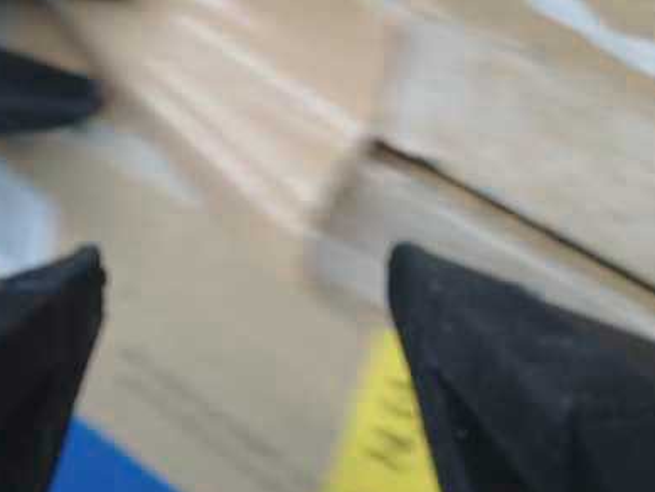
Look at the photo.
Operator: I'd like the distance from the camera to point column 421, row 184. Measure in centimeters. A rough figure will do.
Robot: 17 centimeters
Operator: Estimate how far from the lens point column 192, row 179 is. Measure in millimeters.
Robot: 196 millimeters
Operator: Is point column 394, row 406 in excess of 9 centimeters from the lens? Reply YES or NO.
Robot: YES
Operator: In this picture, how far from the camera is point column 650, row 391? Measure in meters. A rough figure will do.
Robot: 0.09 meters
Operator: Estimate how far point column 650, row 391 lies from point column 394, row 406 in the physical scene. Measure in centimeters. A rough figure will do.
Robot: 10 centimeters
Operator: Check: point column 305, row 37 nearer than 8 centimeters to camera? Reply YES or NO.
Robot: NO
